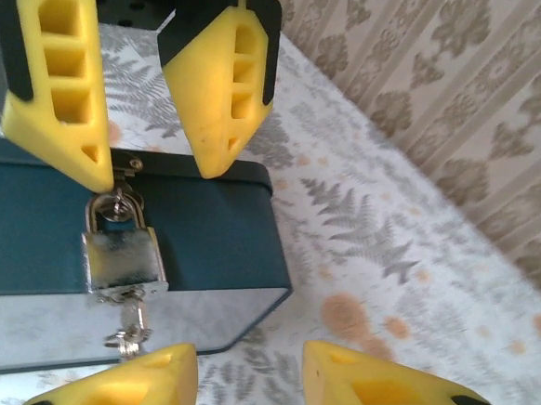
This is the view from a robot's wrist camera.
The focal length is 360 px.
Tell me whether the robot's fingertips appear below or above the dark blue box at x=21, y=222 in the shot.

Below.

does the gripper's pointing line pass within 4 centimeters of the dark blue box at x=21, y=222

No.

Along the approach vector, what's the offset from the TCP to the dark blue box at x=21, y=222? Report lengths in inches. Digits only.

2.5

